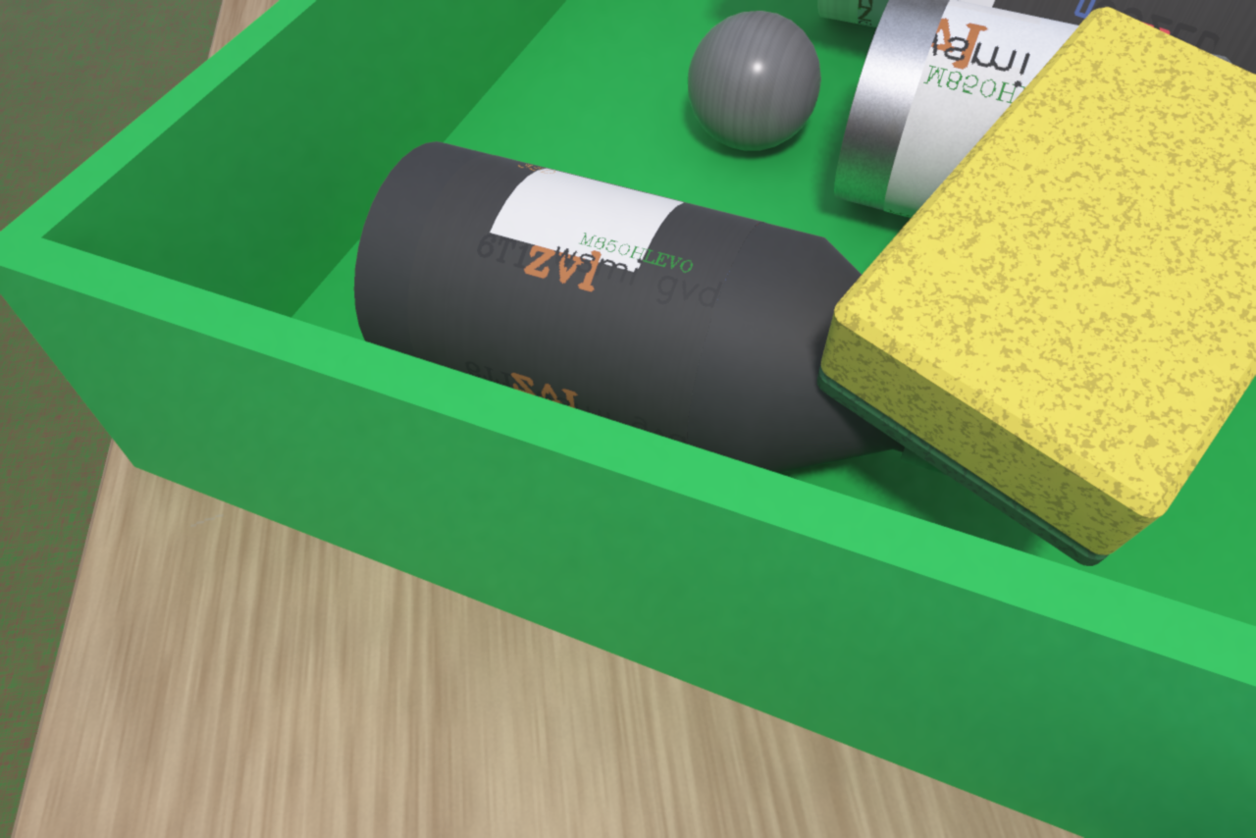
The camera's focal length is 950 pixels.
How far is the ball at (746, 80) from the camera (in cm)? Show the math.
Actual size ≈ 4.1 cm
Edge pixels: (688, 80), (820, 80)
Apparent size = 820 - 688 = 132 px
Depth = focal length · actual size / apparent size = 950 · 4.1 / 132 = 29.5 cm
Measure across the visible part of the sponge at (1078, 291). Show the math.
Actual size ≈ 10.1 cm
Edge pixels: (953, 478), (1232, 64)
Apparent size = √((1232 - 953)² + (478 - 64)²) = 499 px
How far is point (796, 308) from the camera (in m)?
0.199
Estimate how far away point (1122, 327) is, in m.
0.168
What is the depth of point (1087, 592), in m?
0.140
